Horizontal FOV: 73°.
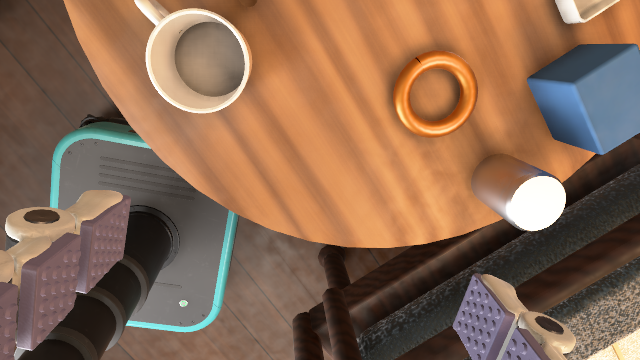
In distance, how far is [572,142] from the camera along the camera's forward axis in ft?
1.63

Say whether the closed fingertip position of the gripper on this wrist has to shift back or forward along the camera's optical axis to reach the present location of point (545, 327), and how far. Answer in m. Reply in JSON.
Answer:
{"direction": "back", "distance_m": 0.026}

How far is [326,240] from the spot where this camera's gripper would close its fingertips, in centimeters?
40.8

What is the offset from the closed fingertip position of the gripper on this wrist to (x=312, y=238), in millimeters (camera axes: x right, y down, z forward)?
(-3, 46, 402)

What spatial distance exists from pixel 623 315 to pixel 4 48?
5.022ft

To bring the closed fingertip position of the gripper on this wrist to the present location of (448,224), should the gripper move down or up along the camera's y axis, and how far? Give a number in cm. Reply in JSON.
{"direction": "down", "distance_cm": 2.9}

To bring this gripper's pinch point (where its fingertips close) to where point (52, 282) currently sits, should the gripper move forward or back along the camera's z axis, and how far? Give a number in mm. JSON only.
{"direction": "back", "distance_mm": 47}

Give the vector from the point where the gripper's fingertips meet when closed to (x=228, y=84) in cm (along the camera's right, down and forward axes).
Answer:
(-9.4, -13.4, 32.8)

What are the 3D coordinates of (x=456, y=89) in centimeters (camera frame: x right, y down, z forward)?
(16.1, -10.6, 50.8)

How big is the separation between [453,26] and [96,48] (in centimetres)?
39.0

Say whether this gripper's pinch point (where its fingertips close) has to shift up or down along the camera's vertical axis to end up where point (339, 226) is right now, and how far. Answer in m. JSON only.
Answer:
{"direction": "down", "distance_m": 0.030}

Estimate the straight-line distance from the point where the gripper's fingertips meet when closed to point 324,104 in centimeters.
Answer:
36.9

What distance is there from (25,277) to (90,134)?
43.14 inches

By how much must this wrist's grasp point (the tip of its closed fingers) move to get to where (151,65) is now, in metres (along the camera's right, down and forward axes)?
(-0.143, -0.130, 0.235)

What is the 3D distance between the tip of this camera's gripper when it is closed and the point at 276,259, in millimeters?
1350

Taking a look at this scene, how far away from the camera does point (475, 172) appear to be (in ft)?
1.75

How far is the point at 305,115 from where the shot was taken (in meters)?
0.50

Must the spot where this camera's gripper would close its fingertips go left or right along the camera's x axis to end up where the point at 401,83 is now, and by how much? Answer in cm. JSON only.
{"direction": "right", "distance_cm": 9.7}

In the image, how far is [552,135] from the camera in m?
0.53

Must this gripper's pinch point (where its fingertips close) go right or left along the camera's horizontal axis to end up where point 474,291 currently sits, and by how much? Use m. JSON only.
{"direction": "right", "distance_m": 0.059}
